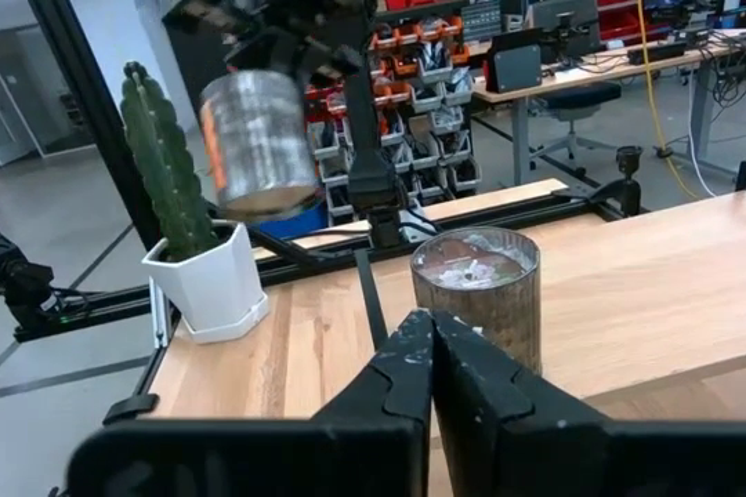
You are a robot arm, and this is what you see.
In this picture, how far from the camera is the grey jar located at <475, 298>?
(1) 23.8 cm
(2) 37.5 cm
(1) 23.8 cm
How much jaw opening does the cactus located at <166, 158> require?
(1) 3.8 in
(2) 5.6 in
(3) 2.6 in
(3) 2.6 in
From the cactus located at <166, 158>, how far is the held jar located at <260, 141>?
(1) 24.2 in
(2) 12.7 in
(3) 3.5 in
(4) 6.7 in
(2) 12.7 in
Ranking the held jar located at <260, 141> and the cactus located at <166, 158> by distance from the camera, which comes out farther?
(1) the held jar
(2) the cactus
(2) the cactus
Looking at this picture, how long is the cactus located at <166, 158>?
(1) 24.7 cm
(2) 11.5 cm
(1) 24.7 cm
